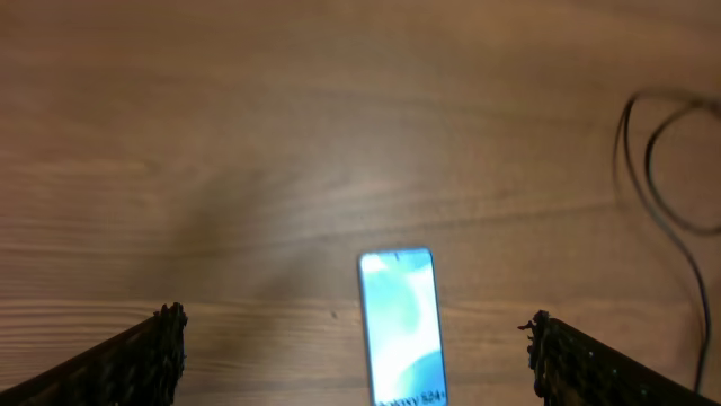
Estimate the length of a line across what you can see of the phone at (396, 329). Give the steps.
True size ≈ 7.5 cm
Opposite edges: (366, 332), (440, 325)
Size in pixels = √((440 - 366)² + (332 - 325)²) = 74 px
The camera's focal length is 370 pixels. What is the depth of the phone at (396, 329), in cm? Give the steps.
Distance = focal length · true size / size in pixels = 370 · 7.5 / 74 = 37.5 cm
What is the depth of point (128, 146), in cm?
32.5
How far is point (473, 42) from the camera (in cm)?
41.6
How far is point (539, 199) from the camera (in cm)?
41.4
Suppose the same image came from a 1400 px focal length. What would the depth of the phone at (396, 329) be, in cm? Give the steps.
Distance = focal length · true size / size in pixels = 1400 · 7.5 / 74 = 141.9 cm
